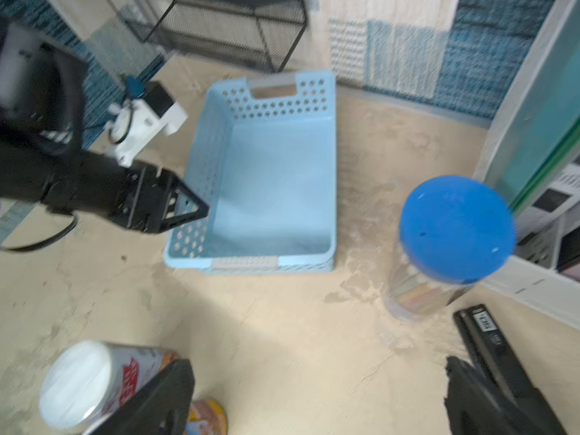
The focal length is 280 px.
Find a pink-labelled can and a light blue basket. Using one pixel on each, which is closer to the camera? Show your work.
Pink-labelled can: at (98, 372), depth ≈ 25.3 cm
Light blue basket: at (260, 170), depth ≈ 47.9 cm
Depths: 25.3 < 47.9
Answer: pink-labelled can
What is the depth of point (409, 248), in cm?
17.5
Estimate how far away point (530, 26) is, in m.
0.364
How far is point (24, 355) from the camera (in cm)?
40.1
